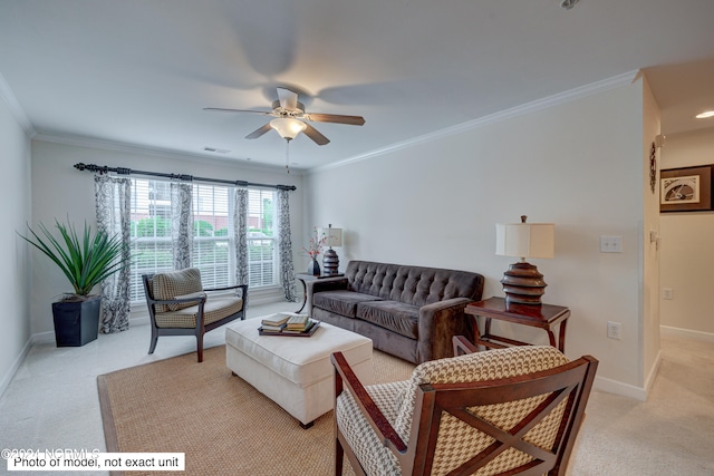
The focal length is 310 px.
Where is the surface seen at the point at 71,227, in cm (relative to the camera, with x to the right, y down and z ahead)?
(-352, -12, 382)

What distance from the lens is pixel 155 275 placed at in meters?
3.29

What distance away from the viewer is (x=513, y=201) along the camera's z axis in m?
3.03

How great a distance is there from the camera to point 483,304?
8.93 ft

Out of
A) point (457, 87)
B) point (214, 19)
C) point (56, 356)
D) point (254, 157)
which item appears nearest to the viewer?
point (214, 19)

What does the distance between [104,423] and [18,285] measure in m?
2.13

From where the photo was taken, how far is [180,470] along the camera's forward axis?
1667 mm

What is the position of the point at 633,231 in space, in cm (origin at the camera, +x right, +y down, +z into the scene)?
(210, -5, 236)

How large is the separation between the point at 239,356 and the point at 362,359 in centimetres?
106

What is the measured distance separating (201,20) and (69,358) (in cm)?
346

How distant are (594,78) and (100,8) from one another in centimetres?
324

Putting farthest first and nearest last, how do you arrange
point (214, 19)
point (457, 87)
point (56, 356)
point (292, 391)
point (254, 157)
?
point (254, 157) > point (56, 356) > point (457, 87) > point (292, 391) > point (214, 19)

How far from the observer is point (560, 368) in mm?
957

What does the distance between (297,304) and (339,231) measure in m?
1.53

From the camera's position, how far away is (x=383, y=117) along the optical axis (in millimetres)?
3182

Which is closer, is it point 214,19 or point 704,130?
point 214,19

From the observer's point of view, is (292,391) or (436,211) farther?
(436,211)

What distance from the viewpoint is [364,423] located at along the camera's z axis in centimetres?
131

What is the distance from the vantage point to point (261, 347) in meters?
2.31

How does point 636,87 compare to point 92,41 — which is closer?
point 92,41

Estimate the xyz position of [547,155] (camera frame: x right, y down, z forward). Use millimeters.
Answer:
(1714, -744, 2789)

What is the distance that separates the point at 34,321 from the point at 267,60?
4089 mm

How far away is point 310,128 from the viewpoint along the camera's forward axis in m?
2.65
